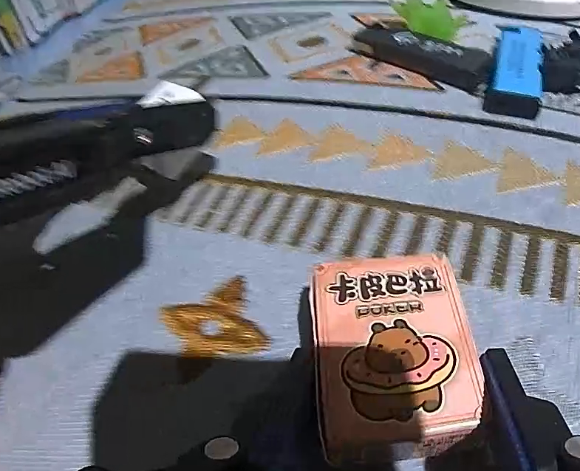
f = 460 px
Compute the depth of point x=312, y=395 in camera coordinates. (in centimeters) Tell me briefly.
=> Relative to the camera, point x=312, y=395 sits at a depth of 10.3 cm.
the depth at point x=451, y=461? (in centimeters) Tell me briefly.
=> Along the camera's viewing axis, point x=451, y=461 is 10.7 cm out.
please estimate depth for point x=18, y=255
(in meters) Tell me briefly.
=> The range from the camera to point x=18, y=255 is 0.206 m.
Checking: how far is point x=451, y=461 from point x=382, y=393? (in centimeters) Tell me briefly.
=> The distance of point x=451, y=461 from point x=382, y=393 is about 3.3 cm.
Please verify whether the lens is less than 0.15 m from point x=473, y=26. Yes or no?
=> No.
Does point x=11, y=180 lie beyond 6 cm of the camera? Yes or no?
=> Yes.
